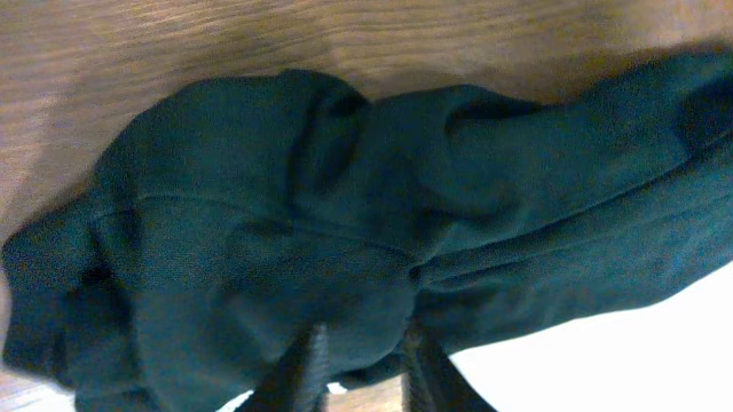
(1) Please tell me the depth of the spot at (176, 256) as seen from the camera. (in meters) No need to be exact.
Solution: roughly 0.18 meters
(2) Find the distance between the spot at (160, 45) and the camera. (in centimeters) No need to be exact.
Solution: roughly 20 centimeters
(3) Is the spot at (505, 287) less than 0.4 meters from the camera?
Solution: yep
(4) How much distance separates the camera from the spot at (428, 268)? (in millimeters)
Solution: roughly 221 millimeters
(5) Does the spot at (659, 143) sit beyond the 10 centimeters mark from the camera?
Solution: yep
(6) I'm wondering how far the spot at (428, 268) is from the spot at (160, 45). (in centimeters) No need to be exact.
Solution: roughly 19 centimeters
